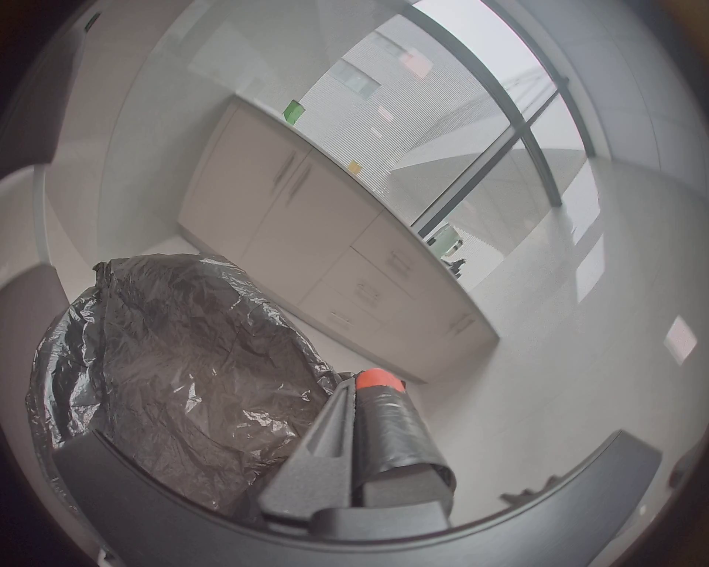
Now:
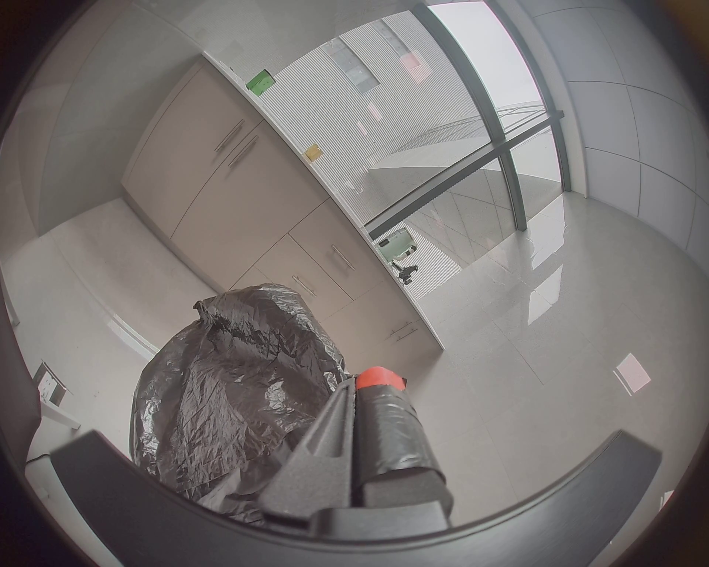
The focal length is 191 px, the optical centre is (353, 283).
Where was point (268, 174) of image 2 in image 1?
[326, 196]
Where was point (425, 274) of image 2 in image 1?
[473, 266]
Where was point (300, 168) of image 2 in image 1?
[355, 187]
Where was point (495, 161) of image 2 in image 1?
[519, 141]
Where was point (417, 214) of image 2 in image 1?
[455, 208]
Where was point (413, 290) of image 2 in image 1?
[465, 283]
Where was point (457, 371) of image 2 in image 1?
[516, 356]
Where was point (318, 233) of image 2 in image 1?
[378, 242]
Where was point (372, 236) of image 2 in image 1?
[421, 237]
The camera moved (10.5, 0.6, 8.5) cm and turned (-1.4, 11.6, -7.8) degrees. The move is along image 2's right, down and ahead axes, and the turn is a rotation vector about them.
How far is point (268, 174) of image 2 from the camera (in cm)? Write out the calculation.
Same point in image 1: (326, 196)
Lens distortion: too large to triangulate
Depth ≈ 59.8 cm
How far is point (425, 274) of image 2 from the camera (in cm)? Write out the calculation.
Same point in image 1: (473, 266)
Lens distortion: too large to triangulate
Depth ≈ 161.6 cm
